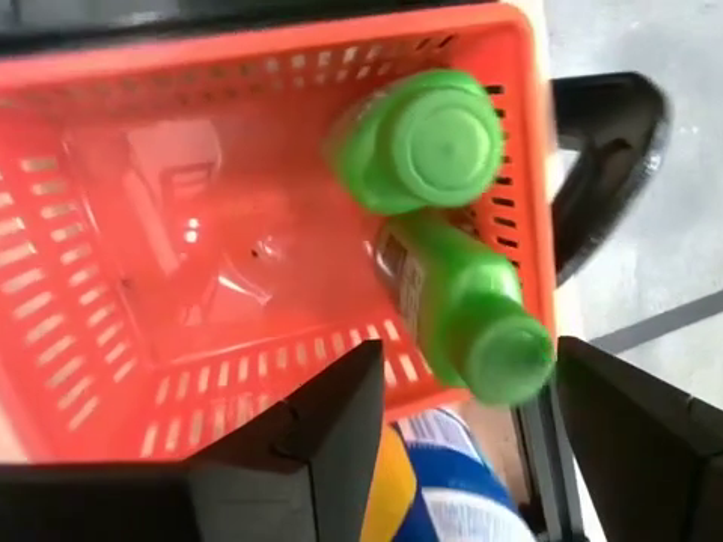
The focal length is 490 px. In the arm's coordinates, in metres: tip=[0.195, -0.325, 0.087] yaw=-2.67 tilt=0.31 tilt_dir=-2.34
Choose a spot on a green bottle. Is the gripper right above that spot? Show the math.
Green bottle: at (458, 307)
Where the gripper would land: (477, 353)
Error right in the image ≈ -0.002 m
Error up in the image ≈ 0.008 m
Image right, in the arm's axes = (cos(yaw), sin(yaw)) = (cos(-2.67), sin(-2.67)) = (-0.891, -0.454)
Image up, in the arm's axes = (-sin(yaw), cos(yaw)) = (0.454, -0.891)
Move = error right * image right + error up * image up = -0.002 * (-0.891, -0.454) + 0.008 * (0.454, -0.891) = (0.005, -0.006) m
New position = tip + move = (0.195, -0.325) + (0.005, -0.006) = (0.200, -0.331) m
Distance to move = sqrt(0.005^2 + (-0.006)^2) = 0.008 m
Lined up (within 0.02 m)? 0.008 < 0.02, so yes
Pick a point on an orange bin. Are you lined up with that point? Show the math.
Orange bin: at (106, 240)
Where the gripper would land: (477, 353)
Error right in the image ≈ -0.097 m
Error up in the image ≈ 0.014 m
Image right, in the arm's axes = (cos(yaw), sin(yaw)) = (cos(-2.67), sin(-2.67)) = (-0.891, -0.454)
Image up, in the arm's axes = (-sin(yaw), cos(yaw)) = (0.454, -0.891)
Move = error right * image right + error up * image up = -0.097 * (-0.891, -0.454) + 0.014 * (0.454, -0.891) = (0.093, 0.032) m
New position = tip + move = (0.195, -0.325) + (0.093, 0.032) = (0.288, -0.293) m
Distance to move = sqrt(0.093^2 + 0.032^2) = 0.098 m
Lined up (within 0.02 m)? 0.098 >= 0.02, so no
